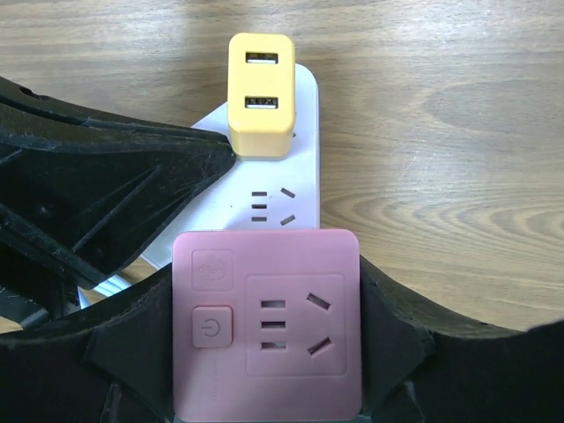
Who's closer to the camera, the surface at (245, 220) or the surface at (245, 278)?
The surface at (245, 278), I think.
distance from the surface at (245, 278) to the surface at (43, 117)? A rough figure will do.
Straight line: 9 cm.
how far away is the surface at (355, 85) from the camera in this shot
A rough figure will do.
I'd say 20 cm.
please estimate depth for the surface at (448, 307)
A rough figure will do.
Roughly 25 cm from the viewpoint.
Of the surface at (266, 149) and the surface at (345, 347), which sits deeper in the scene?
The surface at (266, 149) is more distant.
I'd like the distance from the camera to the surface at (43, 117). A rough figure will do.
Approximately 12 cm.
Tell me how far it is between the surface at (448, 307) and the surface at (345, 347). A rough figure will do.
The distance is about 18 cm.
